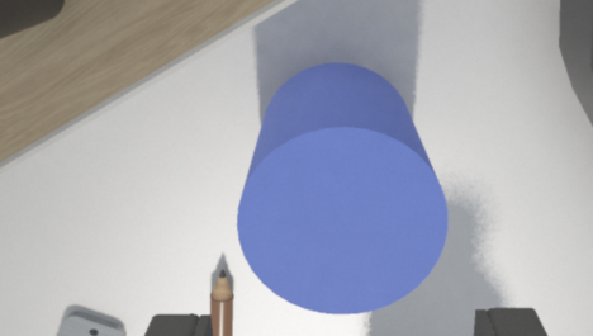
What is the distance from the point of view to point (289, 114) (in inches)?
7.31

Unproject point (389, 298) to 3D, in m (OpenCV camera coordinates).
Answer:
(0.028, 0.038, 0.180)

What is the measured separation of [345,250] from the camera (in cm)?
17.5

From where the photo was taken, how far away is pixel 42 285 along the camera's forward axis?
0.894 feet

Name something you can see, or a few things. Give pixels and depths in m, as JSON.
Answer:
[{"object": "cylinder", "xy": [341, 194], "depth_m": 0.168}]

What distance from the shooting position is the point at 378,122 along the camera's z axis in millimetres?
169

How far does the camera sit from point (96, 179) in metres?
0.25

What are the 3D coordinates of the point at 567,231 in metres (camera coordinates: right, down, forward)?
(0.114, 0.027, 0.253)

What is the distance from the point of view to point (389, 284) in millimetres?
179

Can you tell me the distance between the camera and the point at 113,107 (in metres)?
0.24

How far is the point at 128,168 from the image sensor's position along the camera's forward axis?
0.25m
